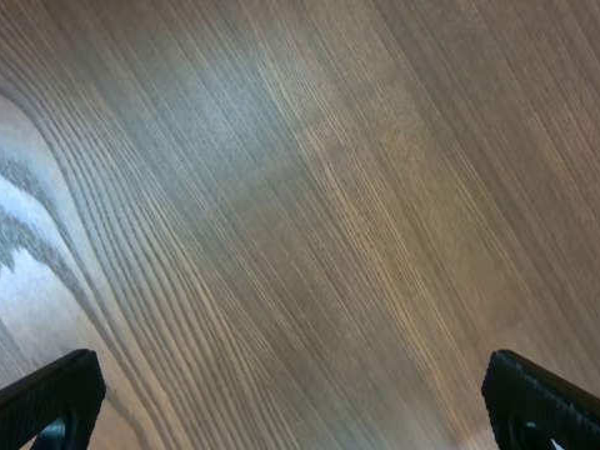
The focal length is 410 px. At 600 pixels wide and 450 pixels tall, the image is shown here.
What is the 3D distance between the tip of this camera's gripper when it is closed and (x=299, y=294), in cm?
23.6

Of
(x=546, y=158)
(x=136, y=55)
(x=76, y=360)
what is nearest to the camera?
(x=76, y=360)

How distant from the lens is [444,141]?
0.336m

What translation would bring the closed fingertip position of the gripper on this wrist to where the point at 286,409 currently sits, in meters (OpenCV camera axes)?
(-0.010, 0.118, 0.238)

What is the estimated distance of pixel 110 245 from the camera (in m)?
0.313

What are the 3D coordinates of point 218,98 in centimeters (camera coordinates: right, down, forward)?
(-6.4, -9.9, 31.6)

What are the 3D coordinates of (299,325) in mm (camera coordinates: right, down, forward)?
(-1, 82, 331)

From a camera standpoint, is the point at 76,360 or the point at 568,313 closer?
the point at 76,360

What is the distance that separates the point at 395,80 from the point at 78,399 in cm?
31.5

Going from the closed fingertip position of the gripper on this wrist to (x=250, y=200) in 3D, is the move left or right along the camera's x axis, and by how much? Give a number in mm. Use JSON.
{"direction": "left", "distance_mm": 38}

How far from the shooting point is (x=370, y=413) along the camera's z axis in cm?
34.1

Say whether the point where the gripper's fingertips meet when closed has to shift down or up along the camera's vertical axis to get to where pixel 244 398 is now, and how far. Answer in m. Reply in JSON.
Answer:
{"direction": "down", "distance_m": 0.107}

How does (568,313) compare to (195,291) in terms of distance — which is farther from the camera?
(568,313)

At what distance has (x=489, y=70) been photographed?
13.29 inches

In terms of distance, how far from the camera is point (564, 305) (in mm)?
354

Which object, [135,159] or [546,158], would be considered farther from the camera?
[546,158]

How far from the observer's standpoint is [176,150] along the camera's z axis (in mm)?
315

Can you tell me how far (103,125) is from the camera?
1.012ft

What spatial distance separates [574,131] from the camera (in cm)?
34.7

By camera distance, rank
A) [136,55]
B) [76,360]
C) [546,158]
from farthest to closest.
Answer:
[546,158], [136,55], [76,360]

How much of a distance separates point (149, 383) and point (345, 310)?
168mm

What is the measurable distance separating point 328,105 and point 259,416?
259 mm

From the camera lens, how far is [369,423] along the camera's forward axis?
0.341m

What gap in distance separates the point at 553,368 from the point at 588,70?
0.854 feet

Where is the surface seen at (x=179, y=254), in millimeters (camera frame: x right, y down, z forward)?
(-95, 23, 319)

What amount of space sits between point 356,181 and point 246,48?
13.6cm

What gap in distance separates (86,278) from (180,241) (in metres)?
0.077
